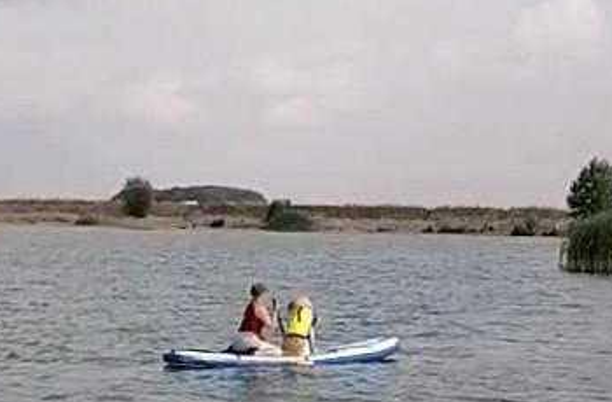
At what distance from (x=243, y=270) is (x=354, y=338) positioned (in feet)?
120

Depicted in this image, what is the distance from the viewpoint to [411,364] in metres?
30.9

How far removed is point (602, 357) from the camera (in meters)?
32.2

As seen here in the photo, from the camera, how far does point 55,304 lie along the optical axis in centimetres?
4798

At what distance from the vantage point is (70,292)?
5455 cm

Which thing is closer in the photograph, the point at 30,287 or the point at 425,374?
the point at 425,374

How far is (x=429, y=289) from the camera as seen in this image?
5994cm

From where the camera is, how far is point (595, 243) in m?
70.9

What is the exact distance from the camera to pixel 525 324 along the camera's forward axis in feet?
138

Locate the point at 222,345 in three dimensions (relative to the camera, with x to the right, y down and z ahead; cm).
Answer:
(-183, 318, 3505)

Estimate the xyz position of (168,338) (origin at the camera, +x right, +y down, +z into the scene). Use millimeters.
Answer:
(-3150, 3155, 36583)

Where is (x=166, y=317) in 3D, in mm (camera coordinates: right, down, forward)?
(-3796, 3180, 43527)

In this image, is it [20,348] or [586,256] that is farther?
[586,256]

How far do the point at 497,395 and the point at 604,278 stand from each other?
4223cm

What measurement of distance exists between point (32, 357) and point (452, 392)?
9.92m

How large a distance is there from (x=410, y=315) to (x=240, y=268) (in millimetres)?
31597

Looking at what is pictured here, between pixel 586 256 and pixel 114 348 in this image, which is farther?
pixel 586 256

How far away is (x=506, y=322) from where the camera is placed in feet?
141

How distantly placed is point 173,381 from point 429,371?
5.08 metres

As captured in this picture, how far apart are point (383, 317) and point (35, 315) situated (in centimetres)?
959

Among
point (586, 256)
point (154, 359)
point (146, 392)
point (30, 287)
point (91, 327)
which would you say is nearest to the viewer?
point (146, 392)

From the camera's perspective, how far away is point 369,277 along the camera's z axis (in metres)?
69.5

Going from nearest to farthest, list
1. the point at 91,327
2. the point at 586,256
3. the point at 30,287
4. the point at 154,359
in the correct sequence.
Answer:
the point at 154,359 < the point at 91,327 < the point at 30,287 < the point at 586,256
